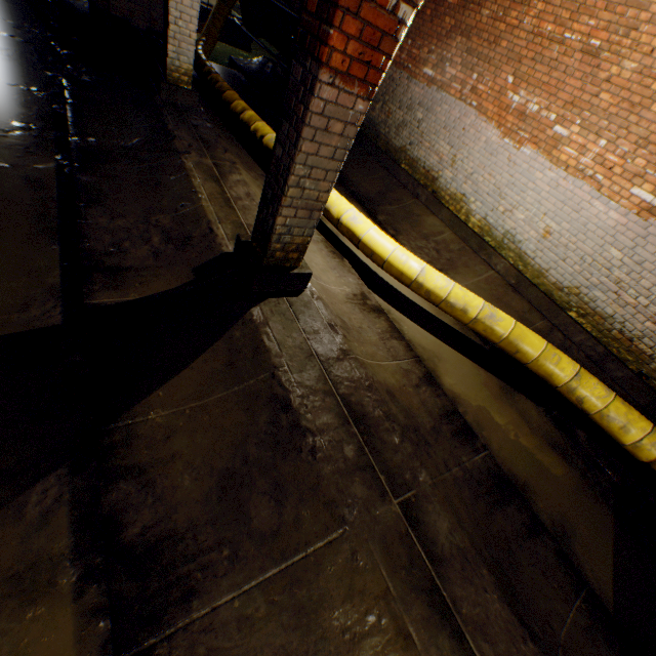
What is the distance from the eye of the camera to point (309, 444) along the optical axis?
2371 millimetres

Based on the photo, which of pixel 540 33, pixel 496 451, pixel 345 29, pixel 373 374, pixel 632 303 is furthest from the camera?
pixel 540 33

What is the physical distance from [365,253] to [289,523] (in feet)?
12.2

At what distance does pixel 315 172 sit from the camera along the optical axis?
8.80ft

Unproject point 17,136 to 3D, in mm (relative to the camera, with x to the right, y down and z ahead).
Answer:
(-4073, -2511, 4309)

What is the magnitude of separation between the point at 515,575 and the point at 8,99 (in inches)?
330

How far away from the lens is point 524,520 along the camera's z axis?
3037 millimetres

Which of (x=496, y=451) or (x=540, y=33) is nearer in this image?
(x=496, y=451)

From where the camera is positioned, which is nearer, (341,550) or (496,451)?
(341,550)

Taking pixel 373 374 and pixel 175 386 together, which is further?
pixel 373 374

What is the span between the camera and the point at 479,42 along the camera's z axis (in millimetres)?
6062

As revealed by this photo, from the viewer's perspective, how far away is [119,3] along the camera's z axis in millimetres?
7945

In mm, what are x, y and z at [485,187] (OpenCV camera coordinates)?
(3049, -2731, 6355)

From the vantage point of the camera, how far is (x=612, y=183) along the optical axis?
480 cm

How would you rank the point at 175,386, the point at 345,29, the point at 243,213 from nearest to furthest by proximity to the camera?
the point at 345,29 → the point at 175,386 → the point at 243,213

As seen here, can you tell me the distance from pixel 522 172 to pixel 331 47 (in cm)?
516

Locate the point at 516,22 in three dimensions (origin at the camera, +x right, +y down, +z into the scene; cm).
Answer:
(310, -505, 541)

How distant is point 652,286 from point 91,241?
23.2 ft

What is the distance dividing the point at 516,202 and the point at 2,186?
24.3 ft

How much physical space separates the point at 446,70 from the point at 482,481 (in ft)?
25.3

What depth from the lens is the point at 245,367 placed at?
108 inches

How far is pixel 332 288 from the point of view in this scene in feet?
14.1

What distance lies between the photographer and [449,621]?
193 centimetres
